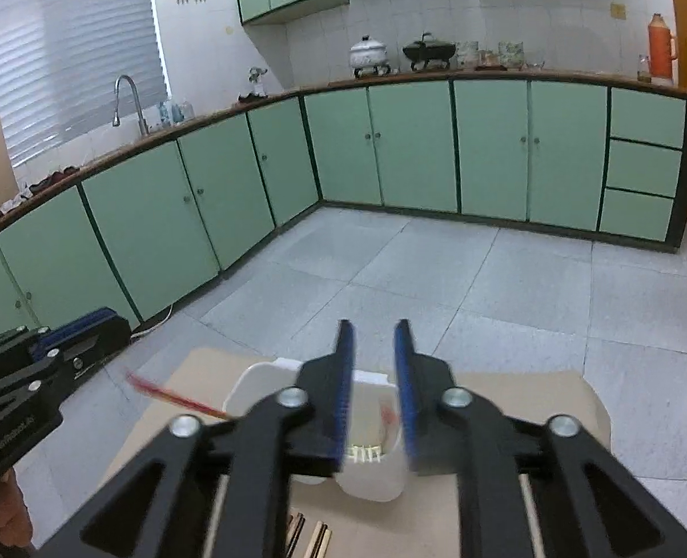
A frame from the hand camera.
Q1. How far into the scene is pixel (262, 386), counting from the camera? I need it in m. A rough figure will do. Leave out the unit.
A1. 0.31

Q2. I want to know how far pixel (451, 449) is from the camera. I need it in m. A rough figure will do. Leave out the unit.
A2. 0.07

Q3. Estimate, in the real 3D scene, the distance from pixel (523, 413) to pixel (587, 232). I need it in m. A rough figure will do. Leave out the unit.
A3. 1.46

Q4. What depth would a depth sensor at the camera report for pixel (369, 297)? I need it in m. A rough figure will do. Leave out the unit.
A4. 1.40

Q5. How far into the scene is pixel (662, 135), counting from the camera? I need it in m. A rough figure will do. Leave out the unit.
A5. 0.90

